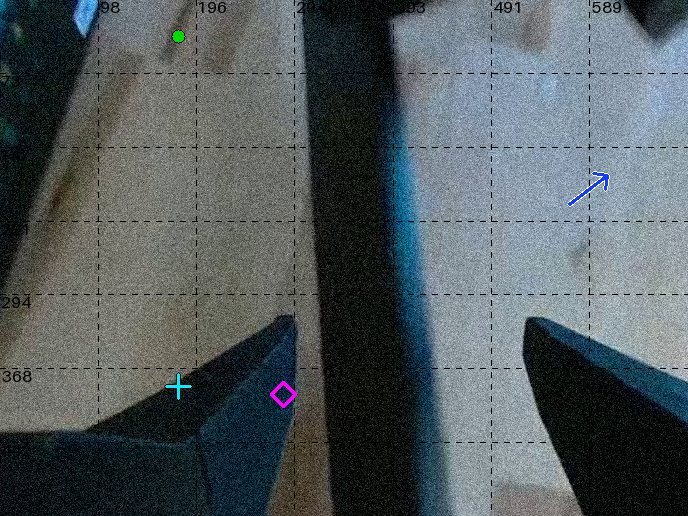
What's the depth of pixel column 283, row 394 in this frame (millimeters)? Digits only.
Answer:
93
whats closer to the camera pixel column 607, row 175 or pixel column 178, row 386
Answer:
pixel column 178, row 386
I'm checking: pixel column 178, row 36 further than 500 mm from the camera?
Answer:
No.
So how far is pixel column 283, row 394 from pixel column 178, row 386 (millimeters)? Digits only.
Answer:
26
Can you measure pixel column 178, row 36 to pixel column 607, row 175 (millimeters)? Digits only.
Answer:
190
